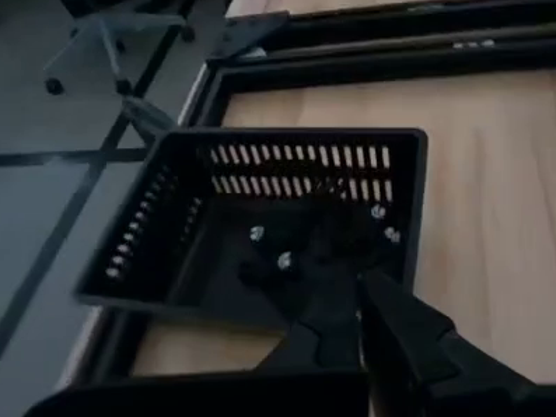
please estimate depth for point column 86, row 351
Somewhere near 24.0 cm.

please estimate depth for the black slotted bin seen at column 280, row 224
Somewhere near 26.7 cm.

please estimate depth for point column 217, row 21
Somewhere near 217.0 cm.

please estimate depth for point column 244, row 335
Somewhere near 24.0 cm.

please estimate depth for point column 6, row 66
Somewhere near 242.9 cm.

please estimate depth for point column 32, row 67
Somewhere near 234.9 cm.

